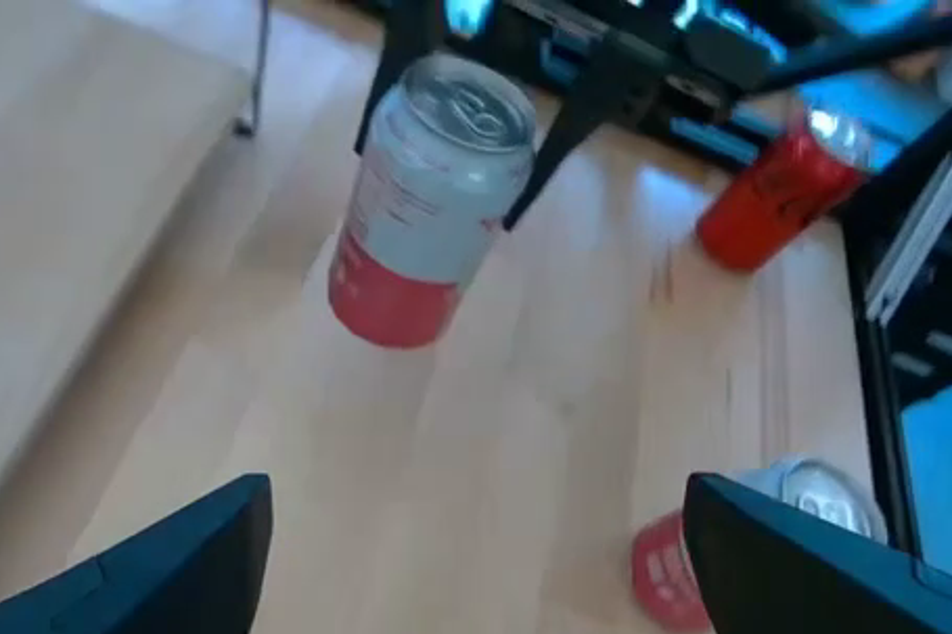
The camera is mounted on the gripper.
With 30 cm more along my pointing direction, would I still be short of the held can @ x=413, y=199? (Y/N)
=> N.
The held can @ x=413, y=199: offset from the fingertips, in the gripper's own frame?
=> Left 0.9 cm, then up 3.2 cm, then forward 18.1 cm.
